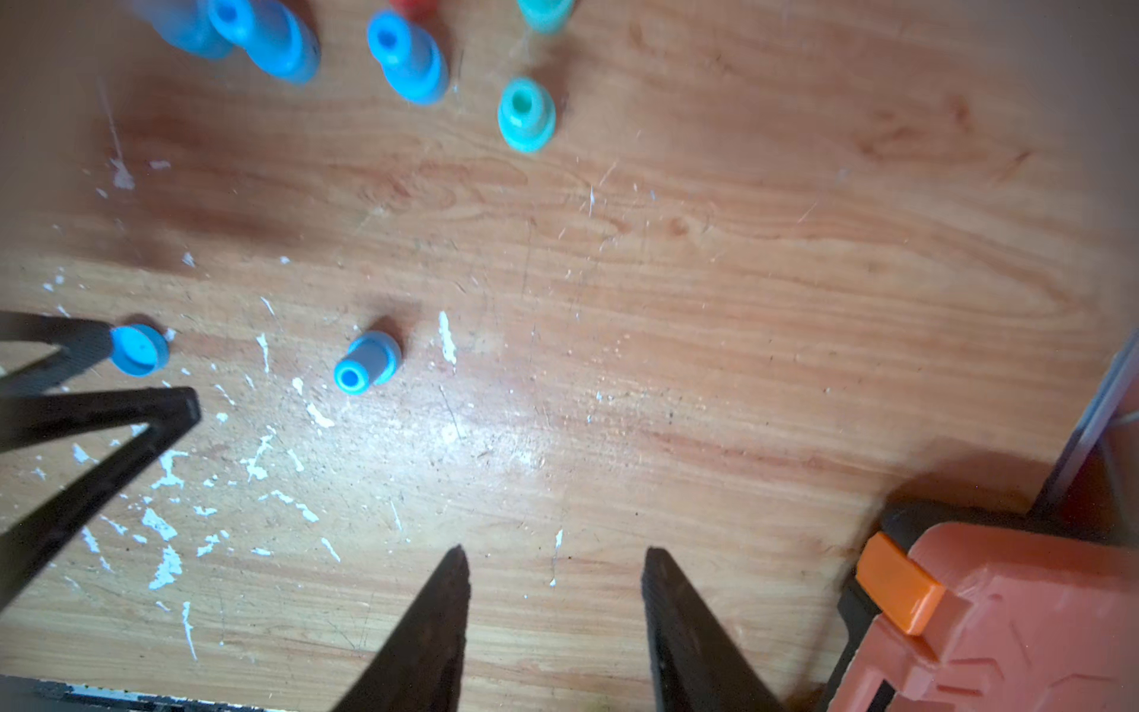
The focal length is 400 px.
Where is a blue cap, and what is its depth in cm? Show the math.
Pixel: (140, 349)
Edge pixels: (140, 324), (140, 377)
Size in the image = 377 − 324 = 53 px
True size ≈ 2.9 cm
Distance = focal length × true size / size in the image = 400 × 2.9 / 53 = 21.9 cm
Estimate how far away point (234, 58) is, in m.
0.184
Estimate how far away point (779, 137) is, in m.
0.194
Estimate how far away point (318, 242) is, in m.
0.207
